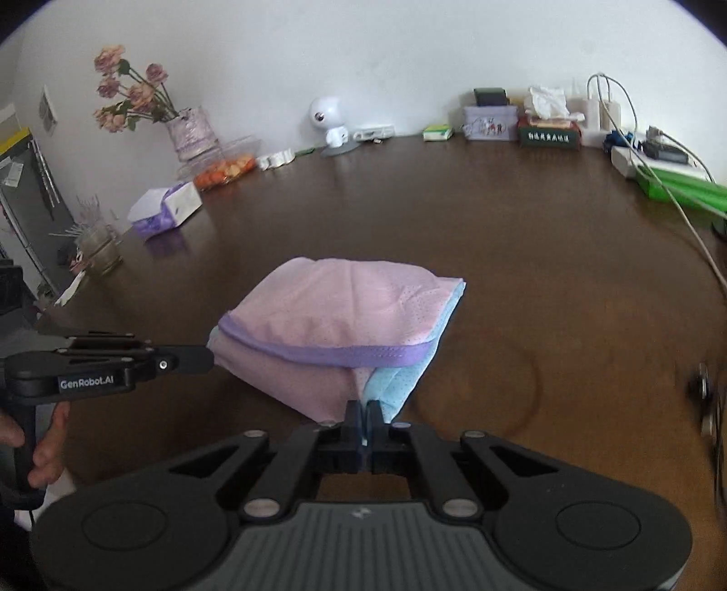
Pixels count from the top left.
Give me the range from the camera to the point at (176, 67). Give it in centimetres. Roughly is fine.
I'd say 69cm.

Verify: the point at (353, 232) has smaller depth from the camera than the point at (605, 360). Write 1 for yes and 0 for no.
0

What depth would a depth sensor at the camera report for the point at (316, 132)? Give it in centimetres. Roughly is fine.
Maybe 65cm.

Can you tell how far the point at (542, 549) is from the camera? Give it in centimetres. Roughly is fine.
I'd estimate 4cm.

